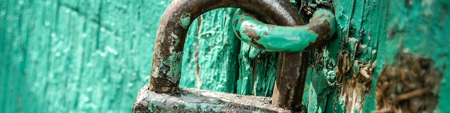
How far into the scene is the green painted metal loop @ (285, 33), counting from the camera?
133 mm.
